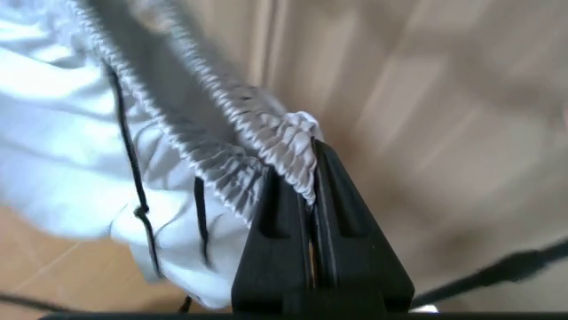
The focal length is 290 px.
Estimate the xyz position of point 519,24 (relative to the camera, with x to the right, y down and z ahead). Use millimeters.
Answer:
(328, -187, 393)

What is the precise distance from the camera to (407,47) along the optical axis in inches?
19.48

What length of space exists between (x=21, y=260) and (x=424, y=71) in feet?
4.30

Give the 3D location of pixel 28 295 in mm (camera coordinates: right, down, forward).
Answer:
(-810, 433, 907)

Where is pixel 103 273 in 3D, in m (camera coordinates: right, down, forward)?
(-0.605, 0.383, 0.962)

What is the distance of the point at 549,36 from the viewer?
0.39m

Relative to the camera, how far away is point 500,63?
437 millimetres

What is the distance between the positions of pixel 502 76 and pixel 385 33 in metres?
0.20

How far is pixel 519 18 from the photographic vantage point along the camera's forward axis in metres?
0.39

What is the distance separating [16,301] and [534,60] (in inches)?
56.17

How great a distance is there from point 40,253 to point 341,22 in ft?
3.89

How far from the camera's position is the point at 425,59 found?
1.614 ft

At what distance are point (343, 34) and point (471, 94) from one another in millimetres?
248

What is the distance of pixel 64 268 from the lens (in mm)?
958

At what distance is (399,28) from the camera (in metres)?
0.48

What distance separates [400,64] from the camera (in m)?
0.52

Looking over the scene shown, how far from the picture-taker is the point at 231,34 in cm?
66.6
